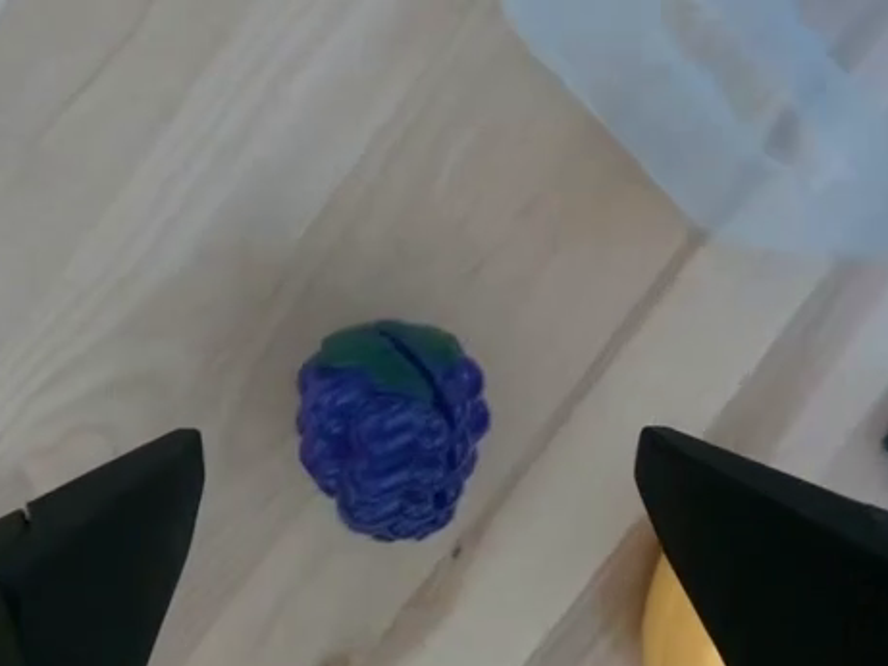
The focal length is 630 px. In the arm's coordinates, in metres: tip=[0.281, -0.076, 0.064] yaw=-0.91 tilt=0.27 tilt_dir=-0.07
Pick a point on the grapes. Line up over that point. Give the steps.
Grapes: at (390, 428)
Going straight down, the gripper lands at: (387, 414)
Gap right in the image ≈ 0.000 m
Gap up in the image ≈ -0.004 m
Image right, in the arm's axes = (cos(yaw), sin(yaw)) = (cos(-0.91), sin(-0.91)) = (0.614, -0.790)
Image up, in the arm's axes = (-sin(yaw), cos(yaw)) = (0.790, 0.614)
Move = gap right * image right + gap up * image up = 0.000 * (0.614, -0.790) + (-0.004) * (0.790, 0.614) = (-0.003, -0.002) m
New position = tip + move = (0.281, -0.076) + (-0.003, -0.002) = (0.278, -0.078) m
Length of the move = sqrt((-0.003)^2 + (-0.002)^2) = 0.004 m
Already lined up (within 0.02 m)? 0.004 < 0.02, so yes
